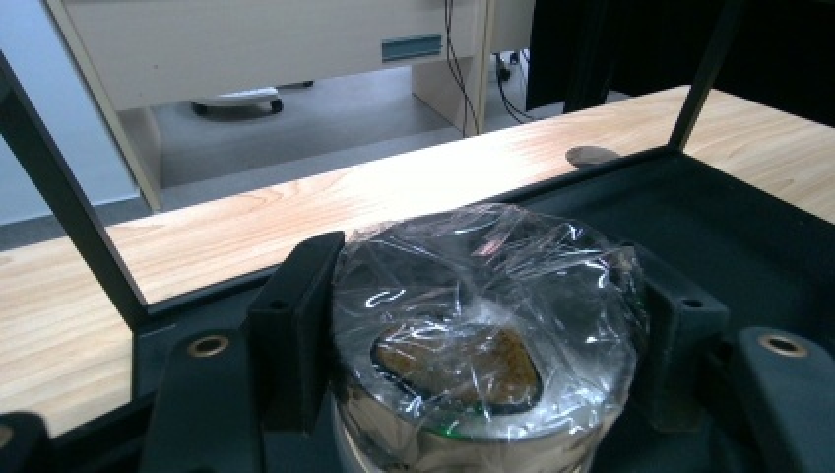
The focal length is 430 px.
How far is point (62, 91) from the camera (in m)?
1.117
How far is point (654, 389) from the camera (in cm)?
7.7
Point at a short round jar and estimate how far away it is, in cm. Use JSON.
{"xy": [483, 304], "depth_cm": 7.6}
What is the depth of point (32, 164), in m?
0.176
